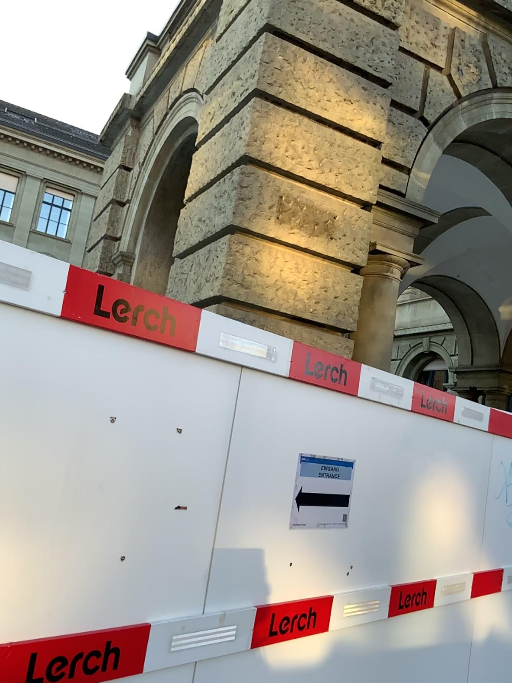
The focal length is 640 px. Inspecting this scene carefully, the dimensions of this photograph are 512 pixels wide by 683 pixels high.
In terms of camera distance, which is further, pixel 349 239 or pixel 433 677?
pixel 349 239

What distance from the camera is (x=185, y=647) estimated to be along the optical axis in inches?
82.7

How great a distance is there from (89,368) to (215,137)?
3569 millimetres

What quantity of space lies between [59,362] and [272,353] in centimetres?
85

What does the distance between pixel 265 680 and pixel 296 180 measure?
3357 millimetres

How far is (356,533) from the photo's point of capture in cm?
286

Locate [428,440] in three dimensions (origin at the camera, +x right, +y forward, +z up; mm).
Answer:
(910, 3377, -524)

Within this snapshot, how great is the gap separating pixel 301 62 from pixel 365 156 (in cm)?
83

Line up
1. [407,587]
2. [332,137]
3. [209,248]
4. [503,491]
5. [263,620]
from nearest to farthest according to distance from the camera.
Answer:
[263,620]
[407,587]
[503,491]
[209,248]
[332,137]

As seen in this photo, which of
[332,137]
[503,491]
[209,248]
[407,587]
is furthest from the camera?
[332,137]

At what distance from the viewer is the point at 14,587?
1.64m

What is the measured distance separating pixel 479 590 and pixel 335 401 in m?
2.06

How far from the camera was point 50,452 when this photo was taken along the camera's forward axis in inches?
67.6

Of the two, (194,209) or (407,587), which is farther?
(194,209)

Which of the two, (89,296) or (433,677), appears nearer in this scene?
(89,296)

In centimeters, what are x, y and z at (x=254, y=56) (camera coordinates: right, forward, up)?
(-1, 473, 209)

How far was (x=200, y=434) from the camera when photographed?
214 centimetres

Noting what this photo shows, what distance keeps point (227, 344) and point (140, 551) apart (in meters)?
0.73

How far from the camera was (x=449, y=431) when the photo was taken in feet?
11.6

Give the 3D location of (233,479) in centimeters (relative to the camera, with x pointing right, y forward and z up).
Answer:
(-8, 227, -49)

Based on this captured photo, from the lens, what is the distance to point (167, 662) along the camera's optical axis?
2.04m

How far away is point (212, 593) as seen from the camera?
2.20 m

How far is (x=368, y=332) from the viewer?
16.3ft
